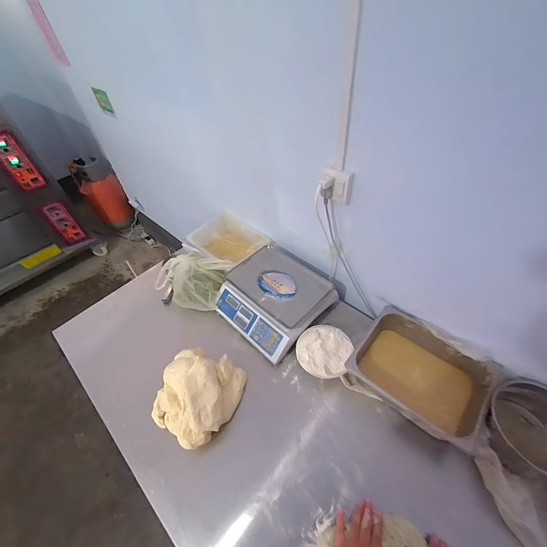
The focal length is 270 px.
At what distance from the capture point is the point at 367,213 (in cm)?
74.5

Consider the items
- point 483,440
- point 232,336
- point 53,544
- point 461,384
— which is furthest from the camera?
point 53,544

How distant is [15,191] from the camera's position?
1872 millimetres

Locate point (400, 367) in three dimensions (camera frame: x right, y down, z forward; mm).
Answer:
(379, 279, 802)

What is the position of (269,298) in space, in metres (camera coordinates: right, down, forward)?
(-0.014, 0.083, 0.903)

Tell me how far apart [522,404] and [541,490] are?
18.1 centimetres

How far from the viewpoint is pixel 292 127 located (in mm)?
762

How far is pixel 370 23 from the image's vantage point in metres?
0.476

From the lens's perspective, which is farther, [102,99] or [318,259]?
[102,99]

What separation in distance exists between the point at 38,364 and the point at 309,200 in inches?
84.34

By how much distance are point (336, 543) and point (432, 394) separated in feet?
1.397

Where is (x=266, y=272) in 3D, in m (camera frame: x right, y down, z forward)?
(-0.027, -0.004, 0.986)

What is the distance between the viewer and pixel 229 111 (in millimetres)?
914

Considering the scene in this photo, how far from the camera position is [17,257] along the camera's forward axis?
82.20 inches

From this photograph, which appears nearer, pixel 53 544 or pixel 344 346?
pixel 344 346

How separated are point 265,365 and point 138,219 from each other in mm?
2237

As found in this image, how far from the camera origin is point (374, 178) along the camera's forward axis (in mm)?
652

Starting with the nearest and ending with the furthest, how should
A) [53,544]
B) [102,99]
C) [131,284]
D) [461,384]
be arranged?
[461,384]
[131,284]
[53,544]
[102,99]

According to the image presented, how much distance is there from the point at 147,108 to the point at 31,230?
1.542m

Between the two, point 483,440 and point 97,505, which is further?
point 97,505

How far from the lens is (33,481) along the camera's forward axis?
1299 mm

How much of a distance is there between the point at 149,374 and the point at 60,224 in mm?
1968

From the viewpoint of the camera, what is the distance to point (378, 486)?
0.668 metres
